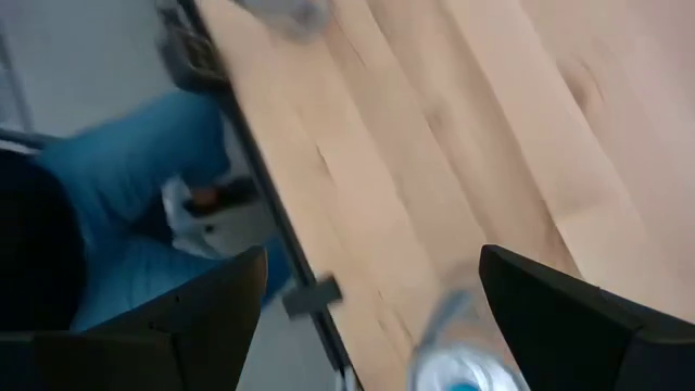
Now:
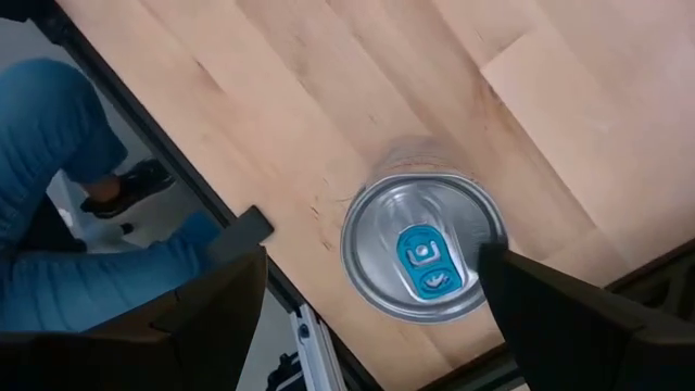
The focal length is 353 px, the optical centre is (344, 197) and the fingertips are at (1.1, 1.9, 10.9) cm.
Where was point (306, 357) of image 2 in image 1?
out of view
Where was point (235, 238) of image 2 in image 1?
[309, 297]
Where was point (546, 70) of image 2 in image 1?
[617, 240]
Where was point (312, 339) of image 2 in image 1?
out of view
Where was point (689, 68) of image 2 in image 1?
out of view
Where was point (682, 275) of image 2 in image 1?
out of view
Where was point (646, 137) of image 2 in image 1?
out of view
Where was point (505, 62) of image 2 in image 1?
[580, 223]
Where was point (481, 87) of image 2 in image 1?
[553, 238]
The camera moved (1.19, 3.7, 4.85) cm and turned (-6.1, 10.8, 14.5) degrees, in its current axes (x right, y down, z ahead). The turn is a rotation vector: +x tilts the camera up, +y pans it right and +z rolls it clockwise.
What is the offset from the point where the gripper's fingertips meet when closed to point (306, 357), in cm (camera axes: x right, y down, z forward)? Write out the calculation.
Match in image 1: out of view, so can't triangulate
Depth: about 25.4 cm
Right of the camera = (x - centre x) * depth / focal length = (306 - 344) * 25.4 / 353 = -2.7 cm
Down from the camera = (y - centre y) * depth / focal length = (357 - 197) * 25.4 / 353 = 11.5 cm
Offset = (right, down, depth) - fingertips = (-2.7, 11.5, 25.4) - (1.1, 1.9, 10.9) = (-3.8, 9.6, 14.5) cm
Between the fingers? no
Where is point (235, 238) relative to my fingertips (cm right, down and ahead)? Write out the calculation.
Match in image 1: (309, 297)
Lens distortion: small
With the camera's turn undone = (309, 297) rotated by (6.1, -10.8, -14.5) degrees = (264, 274)
Shift in y = 274 - 238 = 36 px
Pixels from centre = 274 - 197 = 77 px
Depth = (focal length * move down - pixels from centre * move ahead) / shift = (353 * 3.7 - 77 * 4.85) / 36 = (1306.1 - 373.45) / 36 = 932.65 / 36 = 25.9 cm
Right of the camera = (x - centre x) * depth / focal length = (235 - 344) * 25.9 / 353 = -8.0 cm
Down from the camera = (y - centre y) * depth / focal length = (238 - 197) * 25.9 / 353 = 3.0 cm
Offset = (right, down, depth) - fingertips = (-8.0, 3.0, 25.9) - (1.1, 1.9, 10.9) = (-9.1, 1.1, 15.0) cm
Between the fingers? no
